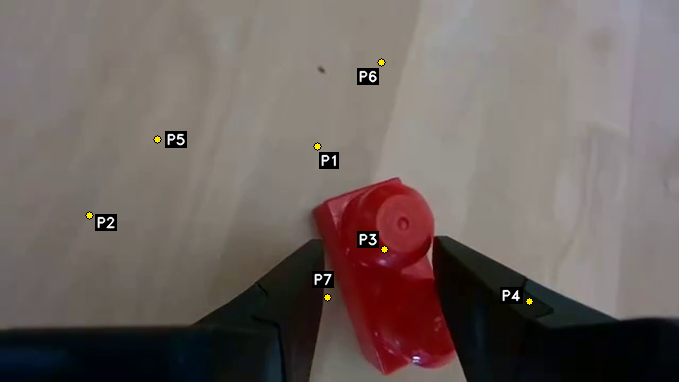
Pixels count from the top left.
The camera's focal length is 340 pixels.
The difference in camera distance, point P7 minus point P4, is 0.064 m.
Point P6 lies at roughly 0.156 m from the camera.
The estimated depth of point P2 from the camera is 0.113 m.
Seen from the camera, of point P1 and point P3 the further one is point P1.
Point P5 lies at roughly 0.123 m from the camera.
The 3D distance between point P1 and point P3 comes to 0.058 m.
